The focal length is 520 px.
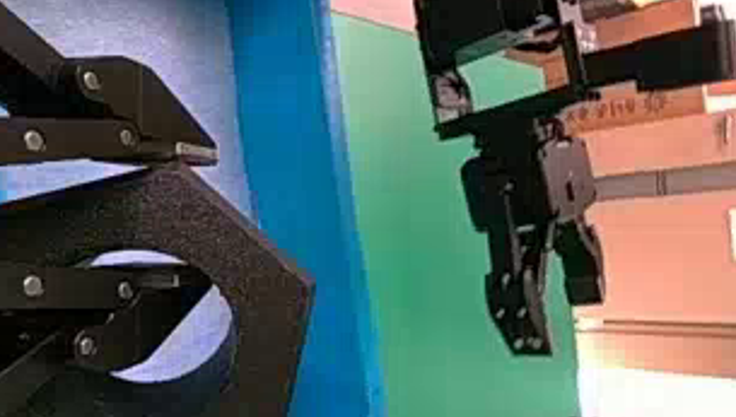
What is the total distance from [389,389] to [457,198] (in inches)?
10.81

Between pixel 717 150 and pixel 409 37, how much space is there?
2.08 metres

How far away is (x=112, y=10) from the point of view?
35.8 cm

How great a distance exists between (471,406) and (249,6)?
566 mm

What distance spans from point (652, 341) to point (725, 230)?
583 millimetres

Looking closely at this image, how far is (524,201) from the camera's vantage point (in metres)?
0.30

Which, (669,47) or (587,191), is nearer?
(669,47)

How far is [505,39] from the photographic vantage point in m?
0.32

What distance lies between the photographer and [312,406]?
1.371ft

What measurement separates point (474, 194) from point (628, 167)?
7.887 ft

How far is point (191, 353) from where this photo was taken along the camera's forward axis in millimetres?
381

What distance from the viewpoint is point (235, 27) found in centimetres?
42.2

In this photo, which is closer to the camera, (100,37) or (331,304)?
(100,37)

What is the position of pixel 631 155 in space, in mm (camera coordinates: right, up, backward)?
(1270, 257, -2392)

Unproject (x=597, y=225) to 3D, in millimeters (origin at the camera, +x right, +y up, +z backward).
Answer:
(1123, -83, -2442)

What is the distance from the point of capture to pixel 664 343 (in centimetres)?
218.2

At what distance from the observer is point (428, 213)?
2.153 ft

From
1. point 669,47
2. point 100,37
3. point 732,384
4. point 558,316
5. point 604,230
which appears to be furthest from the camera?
point 604,230

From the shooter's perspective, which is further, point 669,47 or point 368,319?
point 368,319

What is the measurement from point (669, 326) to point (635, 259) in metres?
0.33

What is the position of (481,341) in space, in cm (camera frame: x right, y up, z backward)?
(16.4, -19.1, -73.4)

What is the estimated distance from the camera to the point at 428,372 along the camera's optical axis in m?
0.63

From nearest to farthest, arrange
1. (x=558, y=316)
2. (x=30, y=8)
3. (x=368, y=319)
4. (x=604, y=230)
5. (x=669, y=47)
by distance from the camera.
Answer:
(x=669, y=47)
(x=30, y=8)
(x=368, y=319)
(x=558, y=316)
(x=604, y=230)
